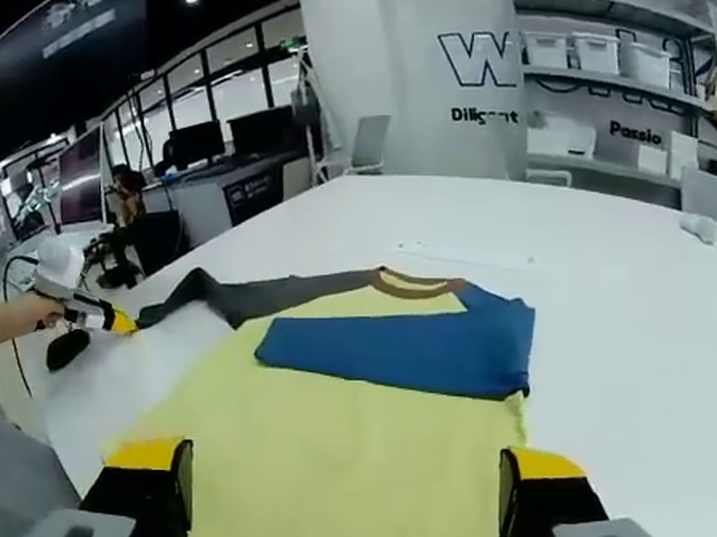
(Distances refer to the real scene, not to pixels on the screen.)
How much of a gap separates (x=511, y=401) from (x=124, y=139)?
22.396ft

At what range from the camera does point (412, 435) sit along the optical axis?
0.819 ft

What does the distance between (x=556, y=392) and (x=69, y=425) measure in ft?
1.787

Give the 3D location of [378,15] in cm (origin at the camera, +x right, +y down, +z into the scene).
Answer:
(18.4, -193.9, 203.3)

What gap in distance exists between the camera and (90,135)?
0.530 m

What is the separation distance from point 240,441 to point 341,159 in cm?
256.6

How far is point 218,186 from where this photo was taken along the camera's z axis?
2080 millimetres

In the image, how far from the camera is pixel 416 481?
0.210m

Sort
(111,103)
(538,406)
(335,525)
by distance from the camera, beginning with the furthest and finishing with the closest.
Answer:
(111,103) → (538,406) → (335,525)

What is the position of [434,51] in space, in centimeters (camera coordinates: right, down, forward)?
(61.7, -171.6, 221.5)

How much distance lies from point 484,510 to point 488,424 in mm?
80

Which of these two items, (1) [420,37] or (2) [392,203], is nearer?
(2) [392,203]

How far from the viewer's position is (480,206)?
76.1cm

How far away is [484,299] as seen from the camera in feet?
1.340

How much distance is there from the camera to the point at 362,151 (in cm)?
233.2

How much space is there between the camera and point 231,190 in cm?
216.8

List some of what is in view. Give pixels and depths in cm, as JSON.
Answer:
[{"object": "long-sleeved shirt", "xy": [351, 454], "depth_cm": 23.8}]

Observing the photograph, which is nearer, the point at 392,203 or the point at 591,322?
the point at 591,322
